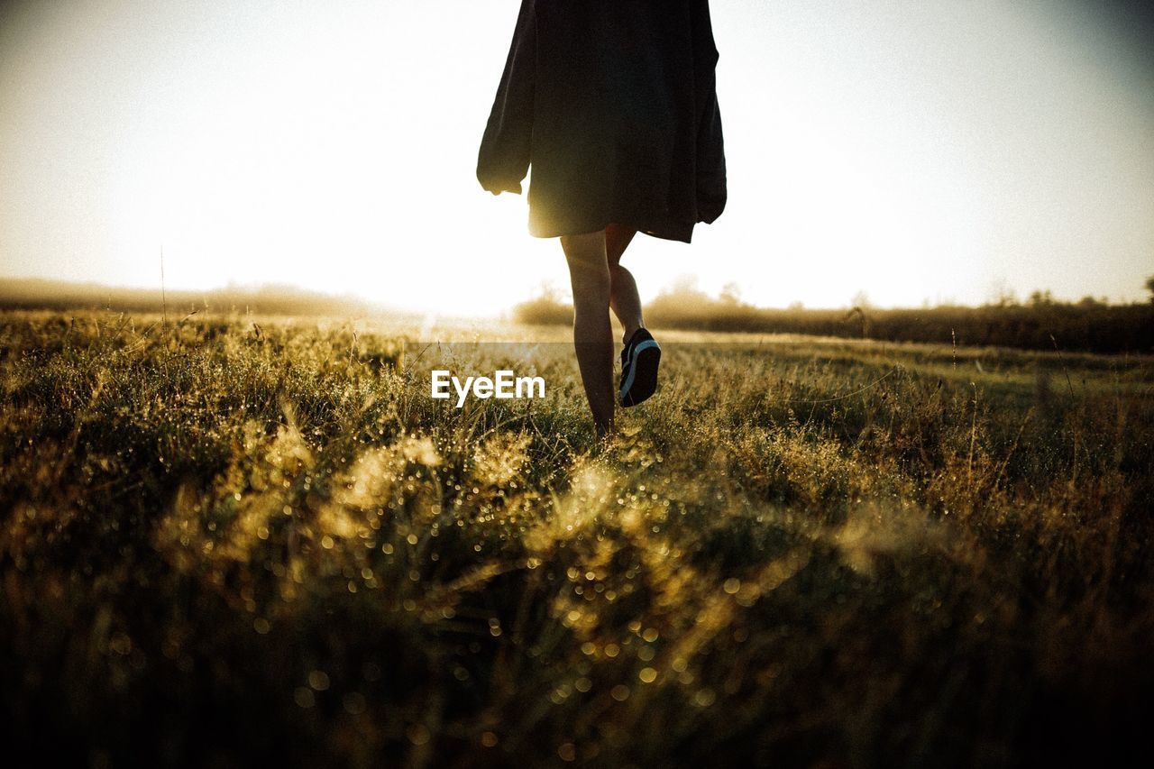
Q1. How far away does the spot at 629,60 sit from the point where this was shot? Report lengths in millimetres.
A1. roughly 1875 millimetres

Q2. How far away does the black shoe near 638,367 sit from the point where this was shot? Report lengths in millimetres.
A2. roughly 1860 millimetres

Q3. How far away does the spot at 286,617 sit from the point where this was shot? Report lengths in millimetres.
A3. roughly 892 millimetres

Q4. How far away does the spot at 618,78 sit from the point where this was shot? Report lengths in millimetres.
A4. roughly 1841 millimetres

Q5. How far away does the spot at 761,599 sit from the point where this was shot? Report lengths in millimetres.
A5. roughly 1071 millimetres

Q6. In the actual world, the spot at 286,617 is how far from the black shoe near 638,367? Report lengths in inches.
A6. roughly 45.9 inches

